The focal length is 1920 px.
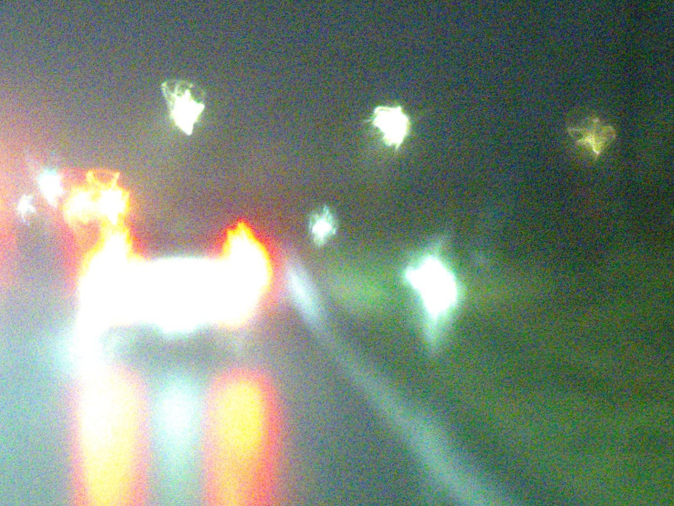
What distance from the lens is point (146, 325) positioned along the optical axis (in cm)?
1788

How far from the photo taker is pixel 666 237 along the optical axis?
3378cm

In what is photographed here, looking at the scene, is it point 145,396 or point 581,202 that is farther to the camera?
point 581,202

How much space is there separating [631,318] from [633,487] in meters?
15.9

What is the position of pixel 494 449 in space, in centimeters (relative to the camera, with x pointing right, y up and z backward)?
(109, -135, -1334)

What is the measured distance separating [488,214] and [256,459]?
98.2 ft

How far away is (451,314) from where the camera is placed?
69.9ft

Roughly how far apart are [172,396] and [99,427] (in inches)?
29.6

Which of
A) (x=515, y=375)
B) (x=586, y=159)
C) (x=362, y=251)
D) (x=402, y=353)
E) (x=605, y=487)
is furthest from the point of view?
(x=362, y=251)

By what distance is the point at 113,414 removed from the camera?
58.7ft

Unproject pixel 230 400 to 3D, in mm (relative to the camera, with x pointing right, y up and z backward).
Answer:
(-997, -1372, -17942)

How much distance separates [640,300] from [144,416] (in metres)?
14.1

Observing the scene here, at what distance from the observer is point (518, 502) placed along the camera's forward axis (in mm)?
9636

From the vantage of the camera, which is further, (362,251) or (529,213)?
(362,251)

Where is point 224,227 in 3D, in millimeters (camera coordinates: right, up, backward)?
(-1070, 242, -18274)

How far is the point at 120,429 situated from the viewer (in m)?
17.9

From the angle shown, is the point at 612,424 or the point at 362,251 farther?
the point at 362,251

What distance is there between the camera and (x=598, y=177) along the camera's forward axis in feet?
158

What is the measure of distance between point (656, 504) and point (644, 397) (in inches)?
270

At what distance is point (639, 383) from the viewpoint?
1741 cm

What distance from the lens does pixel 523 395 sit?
54.2 ft

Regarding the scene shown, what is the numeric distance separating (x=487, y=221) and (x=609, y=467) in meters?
35.8

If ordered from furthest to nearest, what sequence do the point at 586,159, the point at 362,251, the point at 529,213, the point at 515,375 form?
the point at 362,251 > the point at 586,159 > the point at 529,213 > the point at 515,375
